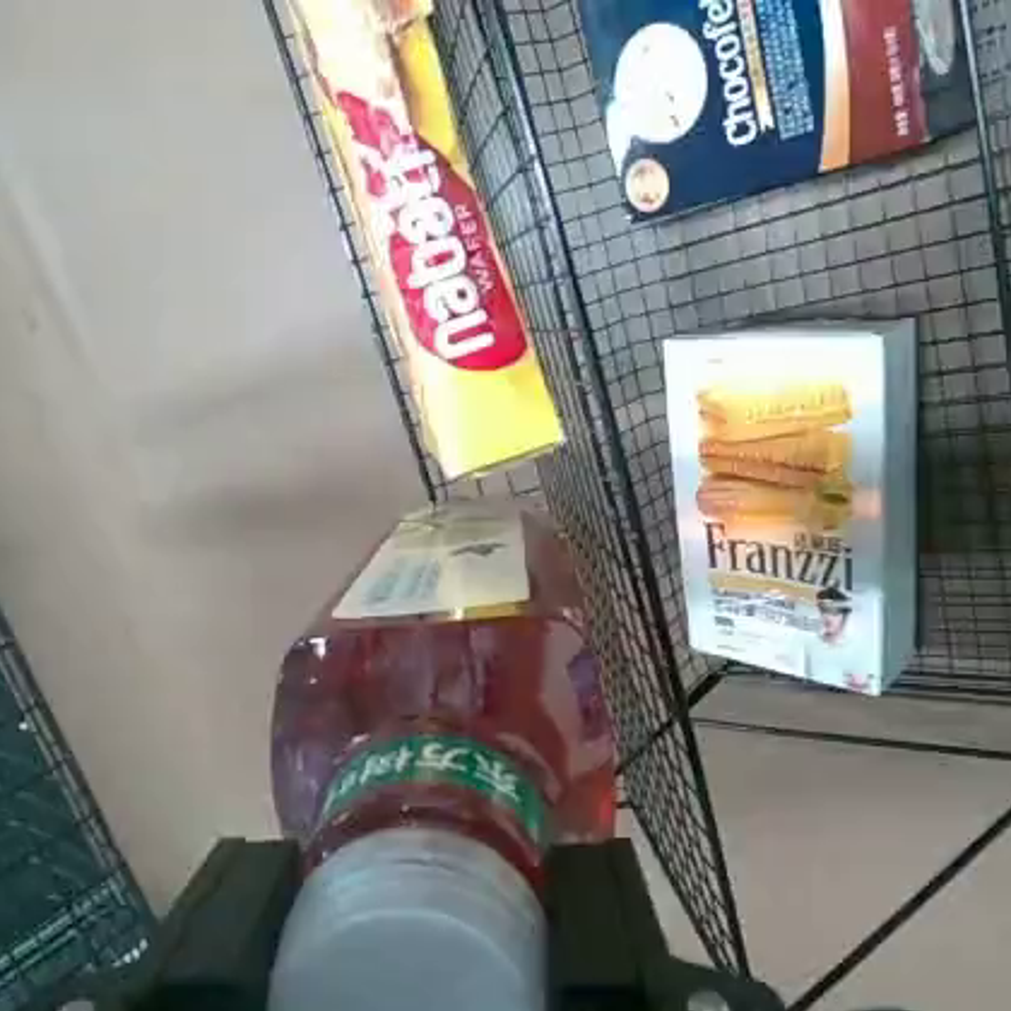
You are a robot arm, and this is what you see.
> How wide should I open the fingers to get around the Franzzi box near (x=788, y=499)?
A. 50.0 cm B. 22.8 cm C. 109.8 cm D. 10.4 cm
D
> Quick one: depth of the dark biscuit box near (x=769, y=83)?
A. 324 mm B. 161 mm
A
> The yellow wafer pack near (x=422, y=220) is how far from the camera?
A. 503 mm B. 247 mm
B
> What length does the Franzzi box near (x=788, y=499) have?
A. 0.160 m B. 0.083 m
A
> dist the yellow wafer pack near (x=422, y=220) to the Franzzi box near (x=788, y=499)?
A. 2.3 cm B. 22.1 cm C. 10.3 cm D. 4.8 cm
B
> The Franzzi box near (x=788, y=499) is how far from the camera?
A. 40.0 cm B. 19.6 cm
A
